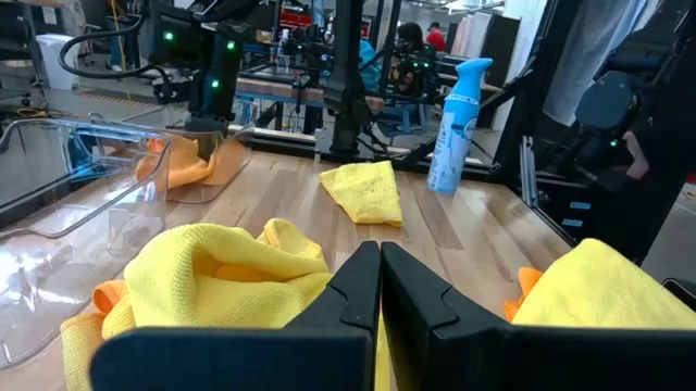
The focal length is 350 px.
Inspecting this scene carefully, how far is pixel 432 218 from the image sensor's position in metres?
0.568

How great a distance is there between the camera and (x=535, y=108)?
71.5cm

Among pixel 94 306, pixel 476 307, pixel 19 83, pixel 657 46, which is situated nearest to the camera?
pixel 476 307

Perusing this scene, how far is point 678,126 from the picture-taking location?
0.688 meters

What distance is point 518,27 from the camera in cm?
265.8

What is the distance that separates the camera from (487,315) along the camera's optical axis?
63mm

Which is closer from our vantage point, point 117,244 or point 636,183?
point 117,244

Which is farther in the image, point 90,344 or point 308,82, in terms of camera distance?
point 308,82

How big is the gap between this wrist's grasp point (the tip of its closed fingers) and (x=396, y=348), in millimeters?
31

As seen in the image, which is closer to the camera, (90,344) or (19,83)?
(90,344)

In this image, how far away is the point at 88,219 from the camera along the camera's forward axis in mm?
407

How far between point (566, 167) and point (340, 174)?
0.553m

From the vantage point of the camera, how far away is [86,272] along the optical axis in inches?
13.40

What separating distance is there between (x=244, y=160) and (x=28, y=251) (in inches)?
13.84

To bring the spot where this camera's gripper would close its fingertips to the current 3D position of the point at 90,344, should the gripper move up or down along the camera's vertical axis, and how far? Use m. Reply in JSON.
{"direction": "down", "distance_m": 0.077}

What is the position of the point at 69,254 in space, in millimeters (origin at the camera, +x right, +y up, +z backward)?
(-291, -57, -360)

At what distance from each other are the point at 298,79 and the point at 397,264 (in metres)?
1.865

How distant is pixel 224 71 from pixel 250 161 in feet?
0.707

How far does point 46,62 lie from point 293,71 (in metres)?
2.965

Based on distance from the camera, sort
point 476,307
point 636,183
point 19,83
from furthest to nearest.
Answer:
point 19,83, point 636,183, point 476,307

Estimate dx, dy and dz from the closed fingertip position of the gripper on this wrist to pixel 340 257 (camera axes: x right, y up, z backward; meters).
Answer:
(-0.022, -0.052, -0.319)

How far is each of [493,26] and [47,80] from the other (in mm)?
4063

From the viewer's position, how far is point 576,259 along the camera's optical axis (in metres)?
0.359

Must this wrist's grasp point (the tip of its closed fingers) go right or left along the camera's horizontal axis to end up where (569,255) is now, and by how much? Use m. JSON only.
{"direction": "right", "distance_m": 0.221}

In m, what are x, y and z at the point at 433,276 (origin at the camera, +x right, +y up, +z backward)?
(0.019, -0.018, -0.081)

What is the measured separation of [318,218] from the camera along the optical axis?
0.512 m

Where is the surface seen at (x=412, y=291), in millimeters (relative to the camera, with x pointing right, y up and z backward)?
(13, -19, -73)
